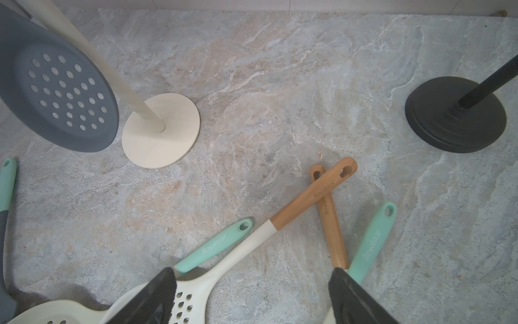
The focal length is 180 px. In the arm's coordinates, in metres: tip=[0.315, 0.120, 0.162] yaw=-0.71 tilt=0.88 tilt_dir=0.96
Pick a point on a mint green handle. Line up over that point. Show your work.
Mint green handle: at (236, 231)
Going straight down, the gripper lands at: (265, 264)
Gap right in the picture: about -0.038 m
Gap up in the picture: about 0.038 m
Picture right, in the arm's axes = (cos(yaw), sin(yaw)) = (cos(-0.71), sin(-0.71)) = (0.758, -0.652)
Picture up, in the arm's axes = (-sin(yaw), cos(yaw)) = (0.652, 0.758)
Move = gap right * picture right + gap up * picture up = -0.038 * (0.758, -0.652) + 0.038 * (0.652, 0.758) = (-0.004, 0.054) m
Target = tip + move = (0.315, 0.120) + (-0.004, 0.054) = (0.311, 0.174) m
Distance to move = sqrt((-0.004)^2 + 0.054^2) = 0.054 m
Lined up before moving (within 0.02 m)? 0.054 >= 0.02, so no
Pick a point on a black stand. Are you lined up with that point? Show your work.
Black stand: at (459, 125)
Going straight down, the gripper lands at: (265, 264)
Gap right in the picture: about 0.271 m
Gap up in the picture: about 0.165 m
Picture right, in the arm's axes = (cos(yaw), sin(yaw)) = (cos(-0.71), sin(-0.71)) = (0.758, -0.652)
Picture up, in the arm's axes = (-sin(yaw), cos(yaw)) = (0.652, 0.758)
Move = gap right * picture right + gap up * picture up = 0.271 * (0.758, -0.652) + 0.165 * (0.652, 0.758) = (0.313, -0.052) m
Target = tip + move = (0.315, 0.120) + (0.313, -0.052) = (0.628, 0.068) m
Distance to move = sqrt(0.313^2 + (-0.052)^2) = 0.317 m
Lined up (within 0.02 m)? 0.317 >= 0.02, so no
